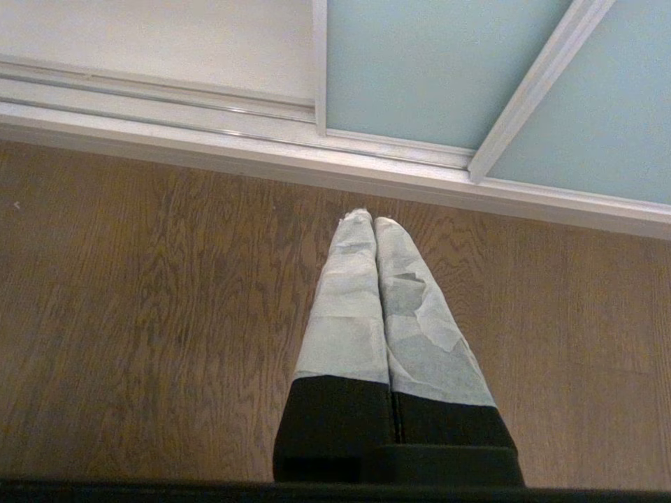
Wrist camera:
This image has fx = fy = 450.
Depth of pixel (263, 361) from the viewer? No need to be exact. 0.66m
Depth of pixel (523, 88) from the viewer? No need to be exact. 0.48m
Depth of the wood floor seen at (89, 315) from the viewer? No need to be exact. 0.66m
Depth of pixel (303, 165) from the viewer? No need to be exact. 0.70m
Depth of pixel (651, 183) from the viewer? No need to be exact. 0.61m
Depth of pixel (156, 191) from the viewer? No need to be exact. 0.73m
